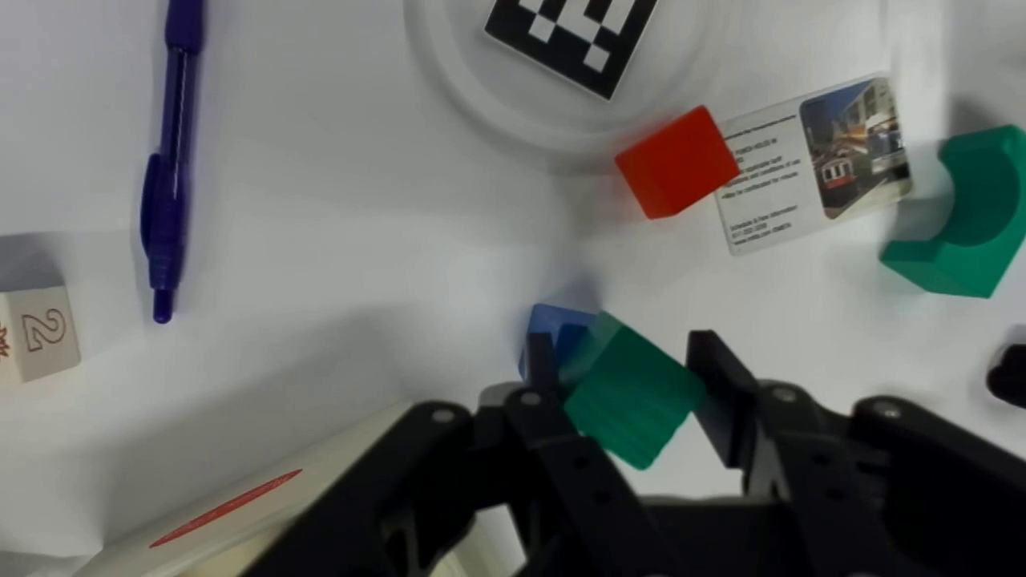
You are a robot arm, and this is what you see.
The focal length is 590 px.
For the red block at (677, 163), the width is 3.8 centimetres.
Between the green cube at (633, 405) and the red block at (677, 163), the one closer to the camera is the green cube.
